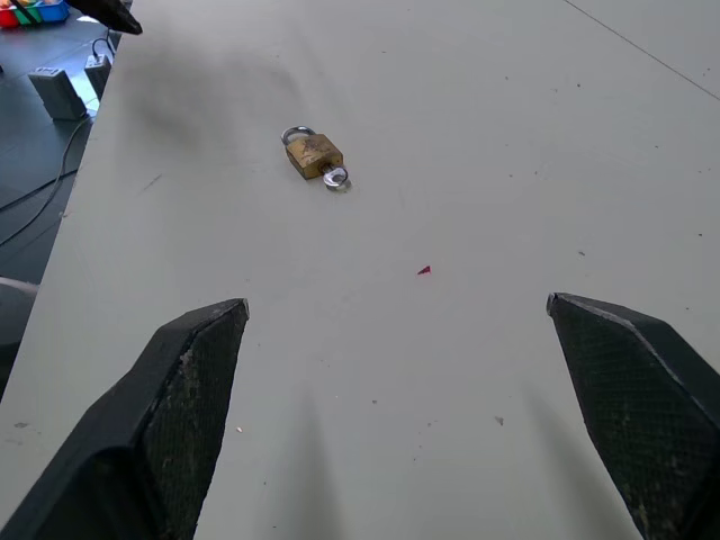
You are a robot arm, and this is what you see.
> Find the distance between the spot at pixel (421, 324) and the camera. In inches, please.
6.9
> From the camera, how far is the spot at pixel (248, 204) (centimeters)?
22.7
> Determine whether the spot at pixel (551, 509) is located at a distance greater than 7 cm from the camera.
yes
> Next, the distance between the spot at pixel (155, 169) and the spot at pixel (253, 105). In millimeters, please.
81
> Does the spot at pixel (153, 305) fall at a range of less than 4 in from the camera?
no
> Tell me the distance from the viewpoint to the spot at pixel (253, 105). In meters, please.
0.293
